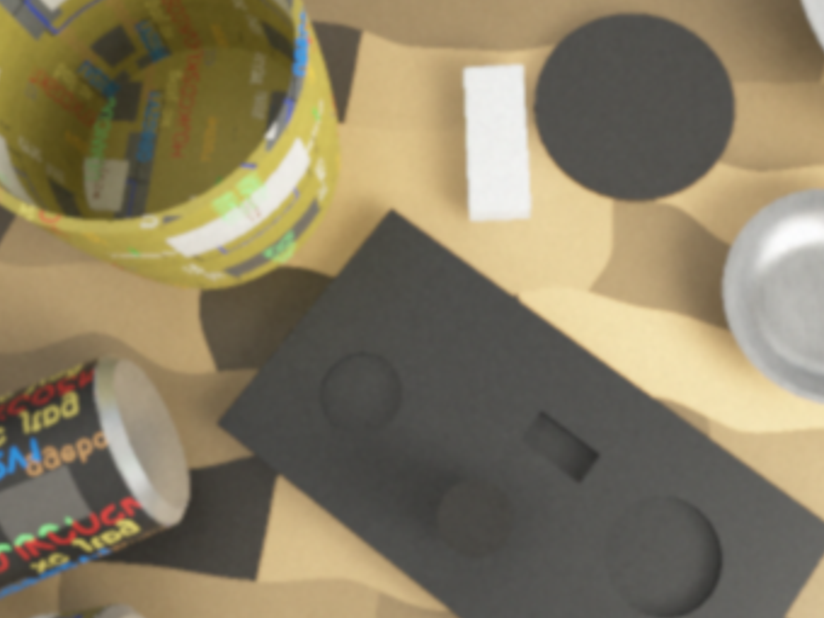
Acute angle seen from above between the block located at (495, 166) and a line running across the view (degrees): 89
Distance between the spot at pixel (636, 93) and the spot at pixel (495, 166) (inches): 3
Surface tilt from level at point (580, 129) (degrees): 0
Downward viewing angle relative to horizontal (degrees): 76
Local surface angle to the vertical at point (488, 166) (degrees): 90
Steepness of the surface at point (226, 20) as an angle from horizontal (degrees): 85
